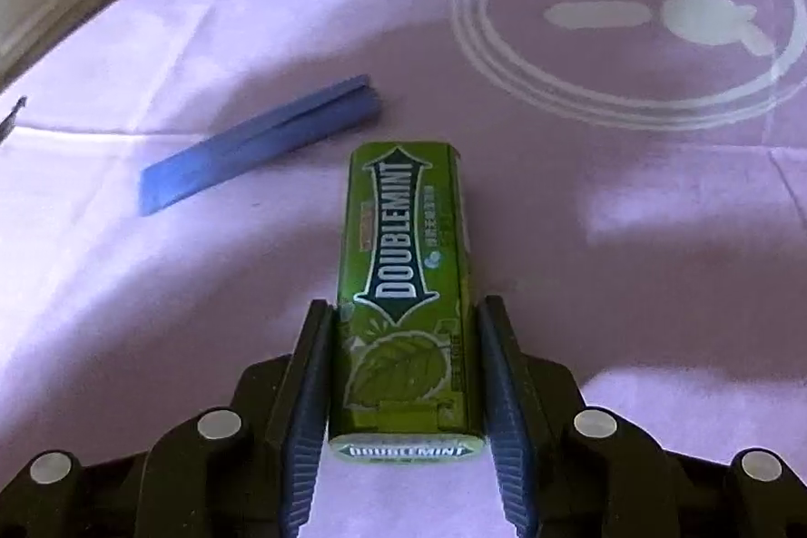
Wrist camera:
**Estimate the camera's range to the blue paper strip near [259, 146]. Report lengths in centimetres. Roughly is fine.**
Looks like 19 cm.

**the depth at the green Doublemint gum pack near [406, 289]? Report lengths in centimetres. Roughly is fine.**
11 cm, roughly.

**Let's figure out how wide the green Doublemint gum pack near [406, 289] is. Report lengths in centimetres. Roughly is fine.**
Looks like 3 cm.

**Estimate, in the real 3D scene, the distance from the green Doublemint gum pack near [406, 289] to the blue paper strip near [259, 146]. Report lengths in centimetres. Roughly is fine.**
The distance is about 9 cm.

